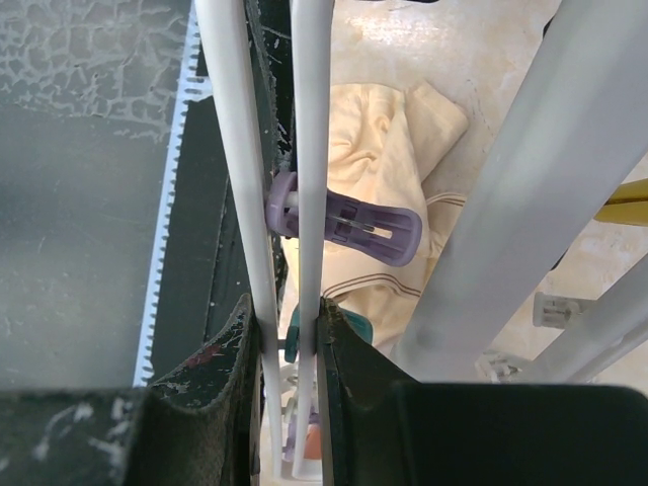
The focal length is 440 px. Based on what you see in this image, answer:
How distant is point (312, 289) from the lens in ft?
0.374

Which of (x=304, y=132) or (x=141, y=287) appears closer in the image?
(x=304, y=132)

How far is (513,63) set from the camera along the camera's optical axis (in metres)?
0.369

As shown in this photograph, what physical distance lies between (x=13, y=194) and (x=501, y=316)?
1.620ft

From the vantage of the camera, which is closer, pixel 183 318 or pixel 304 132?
pixel 304 132

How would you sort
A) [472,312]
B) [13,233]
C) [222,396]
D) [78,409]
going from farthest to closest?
1. [13,233]
2. [472,312]
3. [222,396]
4. [78,409]

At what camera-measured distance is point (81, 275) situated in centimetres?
43.2

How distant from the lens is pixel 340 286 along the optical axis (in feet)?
1.087

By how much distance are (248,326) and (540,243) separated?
7.8 cm

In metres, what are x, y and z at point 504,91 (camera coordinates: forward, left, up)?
(0.370, -0.151, 0.127)

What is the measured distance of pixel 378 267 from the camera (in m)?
0.324

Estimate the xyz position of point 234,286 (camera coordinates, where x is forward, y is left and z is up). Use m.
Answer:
(0.409, 0.084, -0.040)

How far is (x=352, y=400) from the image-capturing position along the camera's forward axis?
66 mm

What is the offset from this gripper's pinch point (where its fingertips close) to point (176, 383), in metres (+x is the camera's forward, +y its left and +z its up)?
(-0.072, 0.017, -0.004)

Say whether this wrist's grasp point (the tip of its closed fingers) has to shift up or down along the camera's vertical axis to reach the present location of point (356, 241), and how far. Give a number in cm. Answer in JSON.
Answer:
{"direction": "up", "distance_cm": 2.2}

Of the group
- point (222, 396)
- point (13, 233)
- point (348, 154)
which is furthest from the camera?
point (13, 233)

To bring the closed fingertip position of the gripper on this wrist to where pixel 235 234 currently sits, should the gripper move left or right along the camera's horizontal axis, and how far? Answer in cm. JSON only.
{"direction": "left", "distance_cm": 7.4}

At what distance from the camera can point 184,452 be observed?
43 millimetres

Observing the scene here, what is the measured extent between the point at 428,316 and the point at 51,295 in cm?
43.2

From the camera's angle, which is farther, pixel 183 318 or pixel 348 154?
pixel 183 318

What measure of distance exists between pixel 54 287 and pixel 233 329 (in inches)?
16.32

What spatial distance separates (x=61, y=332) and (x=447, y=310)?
17.19 inches

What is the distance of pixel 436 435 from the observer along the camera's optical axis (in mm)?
32

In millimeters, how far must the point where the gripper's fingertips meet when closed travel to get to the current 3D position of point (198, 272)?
285

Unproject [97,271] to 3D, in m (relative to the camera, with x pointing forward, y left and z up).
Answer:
(0.429, 0.226, -0.029)

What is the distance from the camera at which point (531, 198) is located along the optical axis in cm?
10.6

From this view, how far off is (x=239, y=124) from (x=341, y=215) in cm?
5.3
